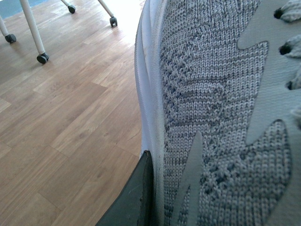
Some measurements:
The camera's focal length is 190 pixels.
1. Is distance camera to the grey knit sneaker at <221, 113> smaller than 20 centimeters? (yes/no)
Yes.
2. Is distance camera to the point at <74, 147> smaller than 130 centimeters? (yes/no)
Yes.
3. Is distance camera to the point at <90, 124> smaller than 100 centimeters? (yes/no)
Yes.
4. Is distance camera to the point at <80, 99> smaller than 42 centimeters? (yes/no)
No.
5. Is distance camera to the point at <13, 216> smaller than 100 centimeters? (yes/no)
Yes.
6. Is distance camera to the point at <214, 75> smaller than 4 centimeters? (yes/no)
No.
